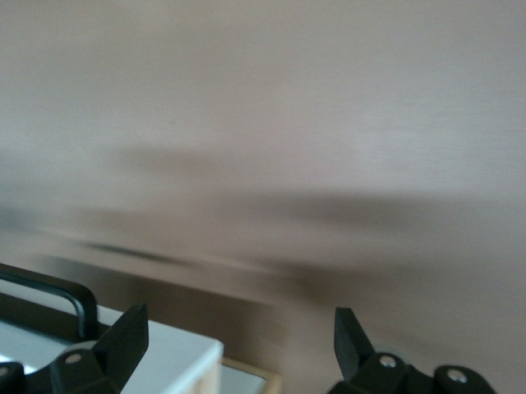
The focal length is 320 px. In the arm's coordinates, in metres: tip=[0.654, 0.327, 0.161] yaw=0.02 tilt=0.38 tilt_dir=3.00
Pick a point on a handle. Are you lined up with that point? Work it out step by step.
Handle: pixel (76, 293)
Spot straight below the gripper: (312, 249)
Offset right in the picture ≈ -0.157 m
Offset up in the picture ≈ -0.018 m
Picture right, in the arm's axes = (cos(yaw), sin(yaw)) = (cos(0.02), sin(0.02)) = (1.000, 0.020)
Picture up, in the arm's axes = (-sin(yaw), cos(yaw)) = (-0.020, 1.000)
Move = offset right · picture right + offset up · picture up = -0.157 · (1.000, 0.020) + (-0.018) · (-0.020, 1.000) = (-0.157, -0.021) m
Target = tip + move = (0.654, 0.327) + (-0.157, -0.021) = (0.497, 0.306) m
Length of the move = √((-0.157)² + (-0.021)²) = 0.158 m
Lined up (within 0.02 m)? 0.158 ≥ 0.02, so no
